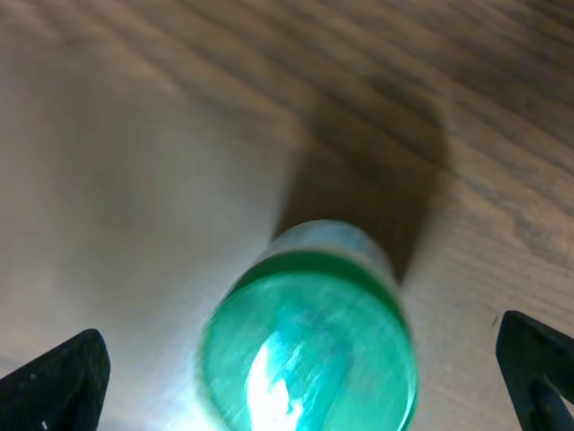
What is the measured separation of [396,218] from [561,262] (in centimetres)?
7.6

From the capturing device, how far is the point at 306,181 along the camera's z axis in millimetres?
187

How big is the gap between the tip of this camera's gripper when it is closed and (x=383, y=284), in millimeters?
40

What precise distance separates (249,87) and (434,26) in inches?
3.42

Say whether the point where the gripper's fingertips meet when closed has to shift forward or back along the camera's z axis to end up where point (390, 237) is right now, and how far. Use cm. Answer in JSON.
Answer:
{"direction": "forward", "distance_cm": 9.0}

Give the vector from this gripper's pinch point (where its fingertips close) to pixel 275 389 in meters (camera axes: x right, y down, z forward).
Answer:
(-0.004, 0.017, 0.020)

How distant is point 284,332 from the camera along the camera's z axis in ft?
0.37

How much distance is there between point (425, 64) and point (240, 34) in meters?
0.09

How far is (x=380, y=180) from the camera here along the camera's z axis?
0.18 metres

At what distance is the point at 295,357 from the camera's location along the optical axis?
11.2cm

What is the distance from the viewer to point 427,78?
0.559 feet

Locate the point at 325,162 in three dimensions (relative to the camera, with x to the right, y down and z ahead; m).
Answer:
(0.019, -0.025, 0.184)

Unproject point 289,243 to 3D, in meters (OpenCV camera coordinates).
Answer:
(0.001, 0.010, 0.144)

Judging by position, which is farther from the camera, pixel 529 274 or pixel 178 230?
pixel 178 230

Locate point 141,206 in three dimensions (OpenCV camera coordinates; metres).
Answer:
(-0.076, -0.005, 0.205)

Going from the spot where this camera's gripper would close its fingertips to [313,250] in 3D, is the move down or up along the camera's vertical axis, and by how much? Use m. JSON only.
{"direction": "up", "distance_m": 0.023}

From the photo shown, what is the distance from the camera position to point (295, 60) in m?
0.18

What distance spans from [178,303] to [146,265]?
0.089 ft

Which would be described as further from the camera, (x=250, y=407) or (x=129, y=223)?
(x=129, y=223)

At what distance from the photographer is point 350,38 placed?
0.17 metres

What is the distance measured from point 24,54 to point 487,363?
11.12 inches

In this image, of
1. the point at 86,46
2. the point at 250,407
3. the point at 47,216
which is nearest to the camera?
the point at 250,407

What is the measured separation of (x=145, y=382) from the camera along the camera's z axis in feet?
0.73

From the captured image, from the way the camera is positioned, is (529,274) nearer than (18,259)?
Yes

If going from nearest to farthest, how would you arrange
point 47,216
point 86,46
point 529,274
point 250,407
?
point 250,407, point 529,274, point 86,46, point 47,216

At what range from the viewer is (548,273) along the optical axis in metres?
0.17

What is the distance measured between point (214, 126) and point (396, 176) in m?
0.09
